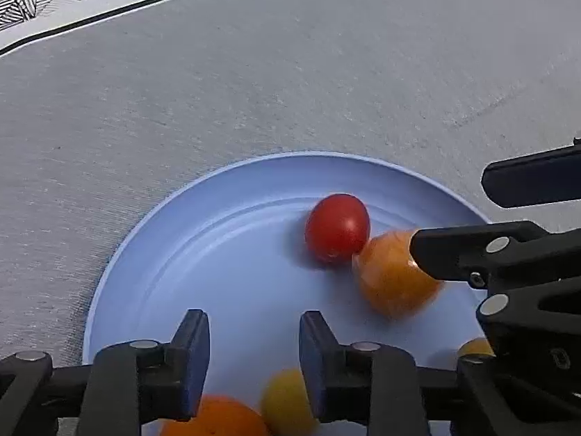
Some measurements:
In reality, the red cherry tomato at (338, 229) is 2.9cm wide.
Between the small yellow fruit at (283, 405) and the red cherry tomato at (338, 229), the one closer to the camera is the small yellow fruit.
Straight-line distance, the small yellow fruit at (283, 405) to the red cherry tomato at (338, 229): 8.3cm.
